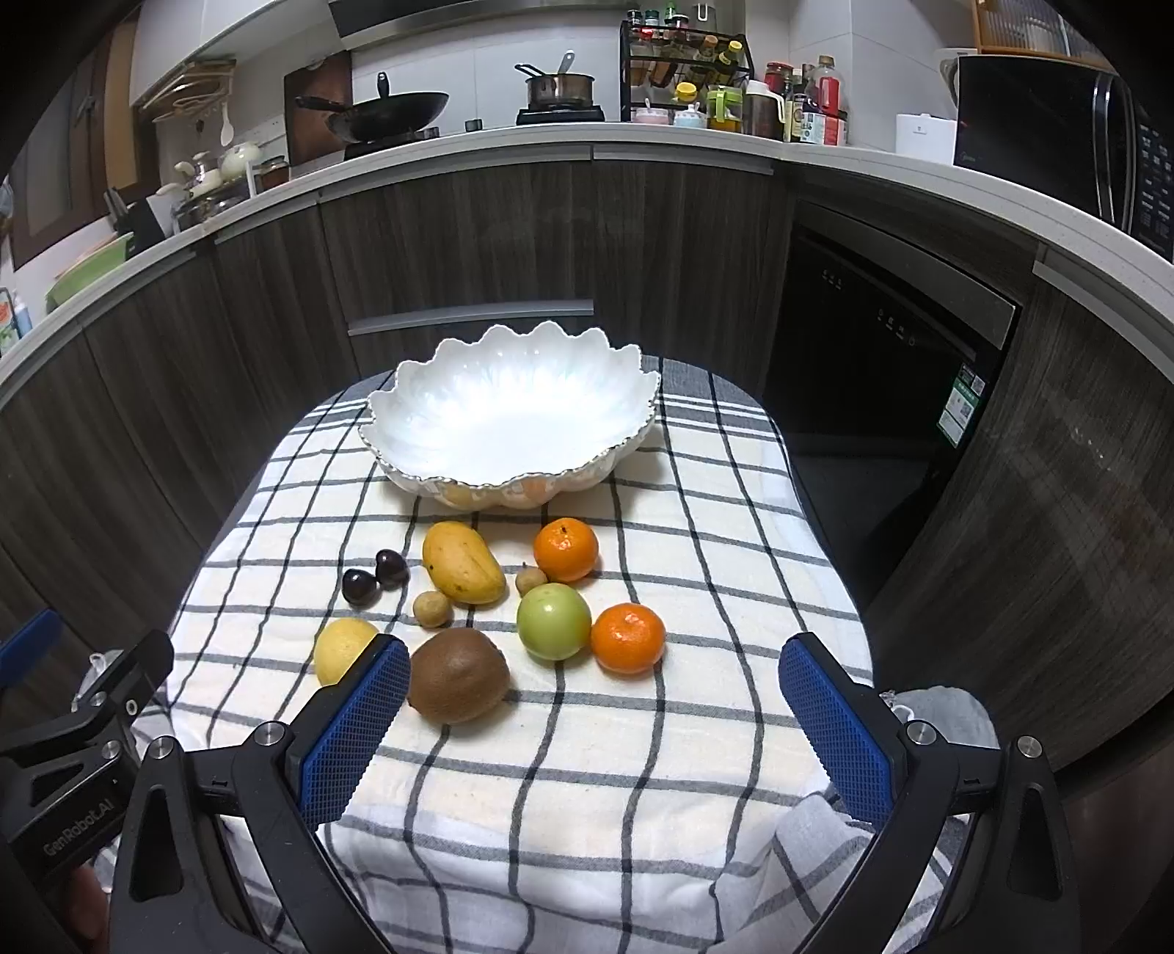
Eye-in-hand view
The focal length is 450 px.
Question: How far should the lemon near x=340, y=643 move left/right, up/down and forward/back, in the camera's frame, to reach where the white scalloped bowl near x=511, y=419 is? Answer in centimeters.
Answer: Right by 6.3 cm, up by 17.4 cm, forward by 24.3 cm.

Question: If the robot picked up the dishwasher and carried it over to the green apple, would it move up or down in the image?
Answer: Down.

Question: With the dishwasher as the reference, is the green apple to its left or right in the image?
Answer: Left.

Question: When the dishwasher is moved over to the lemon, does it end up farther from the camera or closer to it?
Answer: Closer.

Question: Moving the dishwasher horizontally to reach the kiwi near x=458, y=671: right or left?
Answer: Left.

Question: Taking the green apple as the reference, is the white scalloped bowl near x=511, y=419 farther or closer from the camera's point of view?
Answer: Farther.

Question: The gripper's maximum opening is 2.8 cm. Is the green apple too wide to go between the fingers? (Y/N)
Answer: Y.

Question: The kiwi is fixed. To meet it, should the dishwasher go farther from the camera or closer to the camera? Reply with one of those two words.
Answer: Closer.

